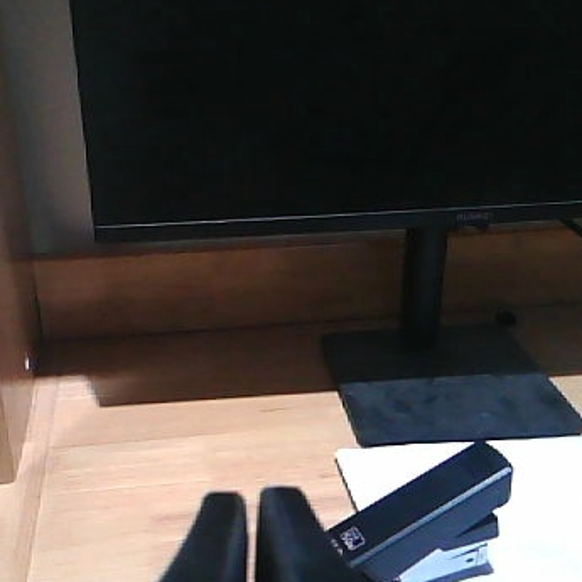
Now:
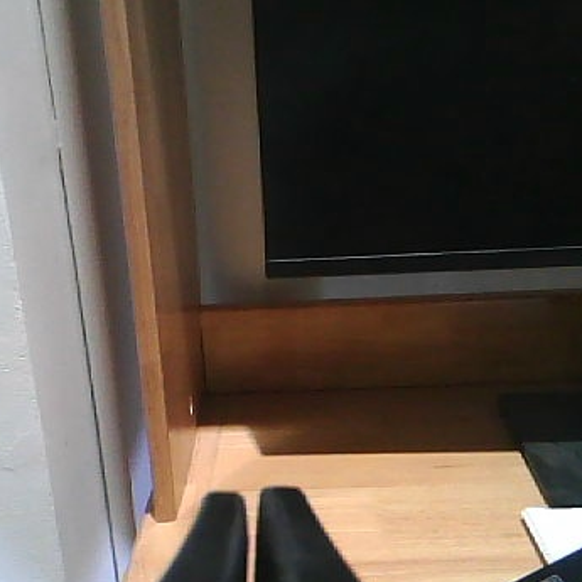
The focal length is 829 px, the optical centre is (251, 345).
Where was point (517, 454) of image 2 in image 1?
[335, 394]
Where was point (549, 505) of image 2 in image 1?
[359, 444]
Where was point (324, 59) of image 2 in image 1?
[142, 28]
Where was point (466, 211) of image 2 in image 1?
[284, 180]
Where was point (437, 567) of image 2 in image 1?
hidden
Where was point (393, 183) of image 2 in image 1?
[215, 151]
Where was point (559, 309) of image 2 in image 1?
[375, 253]
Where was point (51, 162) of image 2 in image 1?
out of view
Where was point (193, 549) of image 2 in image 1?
on the gripper
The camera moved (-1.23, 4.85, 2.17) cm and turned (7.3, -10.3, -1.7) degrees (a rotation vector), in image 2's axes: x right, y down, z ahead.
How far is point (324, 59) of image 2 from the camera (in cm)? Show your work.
Same point in image 1: (142, 28)
Lens distortion: small
Corrected for the turn = (142, 28) rotated by (-7.3, 10.3, 1.7) degrees = (301, 145)
Disparity in y = 145 - 59 = 86 px
Pixels from centre = 145 - 345 = -200 px
Depth = (focal length * move down - pixels from centre * move ahead) / disparity = (829 * 4.85 - (-200) * 2.17) / 86 = (4020.65 - (-434)) / 86 = 4454.65 / 86 = 51.8 cm
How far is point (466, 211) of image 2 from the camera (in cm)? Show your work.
Same point in image 1: (284, 180)
Lens distortion: small
Corrected for the turn = (284, 180) rotated by (-7.3, 10.3, 1.7) degrees = (438, 289)
Disparity in y = 289 - 211 = 78 px
Pixels from centre = 289 - 345 = -56 px
Depth = (focal length * move down - pixels from centre * move ahead) / disparity = (829 * 4.85 - (-56) * 2.17) / 78 = (4020.65 - (-121.52)) / 78 = 4142.17 / 78 = 53.1 cm
